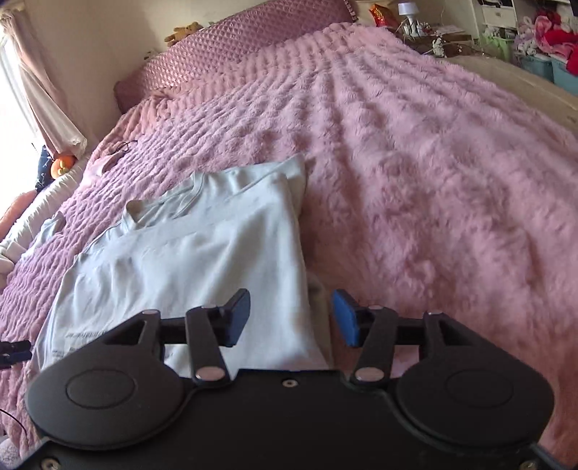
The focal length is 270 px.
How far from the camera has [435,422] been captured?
3.7 cm

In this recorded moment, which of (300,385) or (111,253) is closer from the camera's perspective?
(300,385)

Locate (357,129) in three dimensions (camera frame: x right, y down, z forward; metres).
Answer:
(0.097, -0.148, 0.356)

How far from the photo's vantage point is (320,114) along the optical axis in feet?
1.520

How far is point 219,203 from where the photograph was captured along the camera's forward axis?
0.354 metres

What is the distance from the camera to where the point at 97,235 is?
1.600 feet

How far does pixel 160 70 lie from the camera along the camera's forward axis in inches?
64.65

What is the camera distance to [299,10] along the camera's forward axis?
4.626 feet

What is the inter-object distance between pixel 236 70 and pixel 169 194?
1.333 metres

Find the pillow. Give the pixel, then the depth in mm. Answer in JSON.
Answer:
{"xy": [235, 47], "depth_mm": 1542}

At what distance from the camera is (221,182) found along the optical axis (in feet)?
1.322

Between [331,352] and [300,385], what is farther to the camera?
[331,352]

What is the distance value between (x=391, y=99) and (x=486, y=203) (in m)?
0.308

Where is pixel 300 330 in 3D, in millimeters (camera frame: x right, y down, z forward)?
(7, 62, 161)

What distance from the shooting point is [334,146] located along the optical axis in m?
0.340

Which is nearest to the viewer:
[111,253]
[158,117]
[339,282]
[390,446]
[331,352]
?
[390,446]

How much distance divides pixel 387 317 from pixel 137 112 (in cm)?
198.7

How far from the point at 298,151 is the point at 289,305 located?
264 millimetres
